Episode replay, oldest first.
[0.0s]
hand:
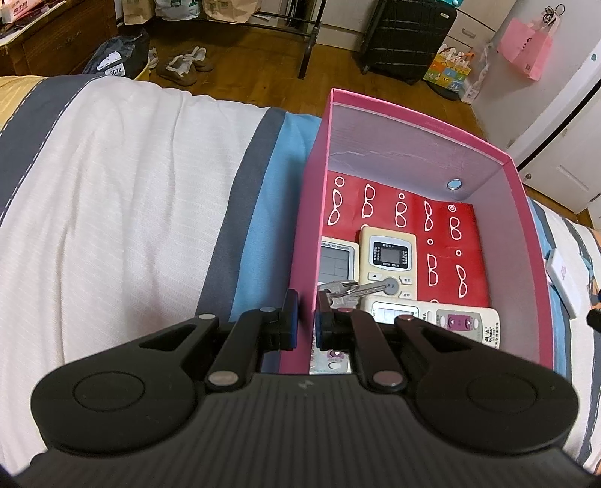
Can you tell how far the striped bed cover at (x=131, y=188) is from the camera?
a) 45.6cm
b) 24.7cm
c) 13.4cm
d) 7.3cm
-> b)
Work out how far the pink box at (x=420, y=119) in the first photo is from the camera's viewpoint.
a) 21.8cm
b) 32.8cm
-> a)
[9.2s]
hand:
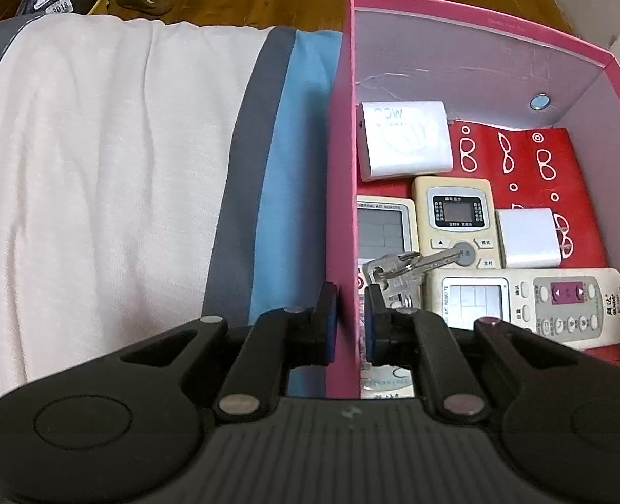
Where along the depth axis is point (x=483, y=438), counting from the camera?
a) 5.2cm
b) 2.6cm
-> a)
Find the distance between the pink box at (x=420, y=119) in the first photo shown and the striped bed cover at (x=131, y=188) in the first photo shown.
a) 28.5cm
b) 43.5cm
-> a)
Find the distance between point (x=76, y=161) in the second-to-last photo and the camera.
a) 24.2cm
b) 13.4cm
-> a)
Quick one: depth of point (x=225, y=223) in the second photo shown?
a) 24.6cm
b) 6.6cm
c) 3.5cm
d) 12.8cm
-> a)
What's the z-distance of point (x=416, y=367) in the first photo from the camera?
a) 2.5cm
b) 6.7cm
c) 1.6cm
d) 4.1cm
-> b)
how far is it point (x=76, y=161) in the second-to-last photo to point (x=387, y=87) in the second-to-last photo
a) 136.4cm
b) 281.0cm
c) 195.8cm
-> a)
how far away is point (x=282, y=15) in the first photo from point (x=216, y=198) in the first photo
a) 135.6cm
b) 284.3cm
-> a)
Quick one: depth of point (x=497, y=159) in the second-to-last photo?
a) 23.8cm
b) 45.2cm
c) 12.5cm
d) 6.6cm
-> a)
